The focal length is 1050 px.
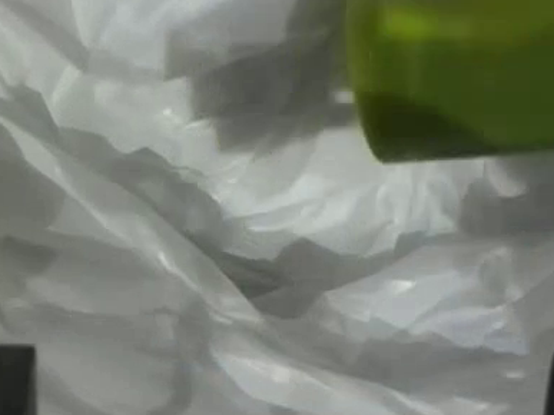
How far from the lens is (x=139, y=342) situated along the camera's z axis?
243 mm

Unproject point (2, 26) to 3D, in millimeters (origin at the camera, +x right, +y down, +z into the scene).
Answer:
(-59, -39, 222)

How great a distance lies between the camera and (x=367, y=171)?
0.251 metres

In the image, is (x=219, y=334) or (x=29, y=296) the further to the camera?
(x=219, y=334)

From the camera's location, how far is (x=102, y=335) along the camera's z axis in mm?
236

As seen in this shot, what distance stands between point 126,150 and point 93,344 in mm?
46

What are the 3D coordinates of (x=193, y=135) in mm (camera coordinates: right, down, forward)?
(-19, -16, 240)

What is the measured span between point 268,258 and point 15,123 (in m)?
0.070

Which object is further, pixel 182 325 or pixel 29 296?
pixel 182 325

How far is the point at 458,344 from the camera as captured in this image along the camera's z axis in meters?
0.258

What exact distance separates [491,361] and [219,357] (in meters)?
0.063

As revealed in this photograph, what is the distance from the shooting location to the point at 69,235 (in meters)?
0.236

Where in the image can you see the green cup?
(510, 39)

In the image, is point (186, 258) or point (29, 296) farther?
point (186, 258)

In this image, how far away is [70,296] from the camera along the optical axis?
23.3 cm

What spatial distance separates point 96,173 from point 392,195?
2.77 inches

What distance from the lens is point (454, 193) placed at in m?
0.254

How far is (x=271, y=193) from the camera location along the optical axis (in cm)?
25.1
